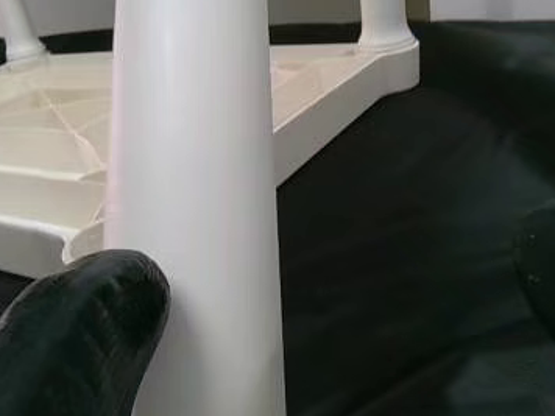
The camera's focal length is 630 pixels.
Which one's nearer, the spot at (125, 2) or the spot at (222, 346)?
The spot at (222, 346).

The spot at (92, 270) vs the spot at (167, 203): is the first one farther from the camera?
No.

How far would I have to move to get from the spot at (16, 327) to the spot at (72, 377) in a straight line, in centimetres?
Roughly 0.9 centimeters.

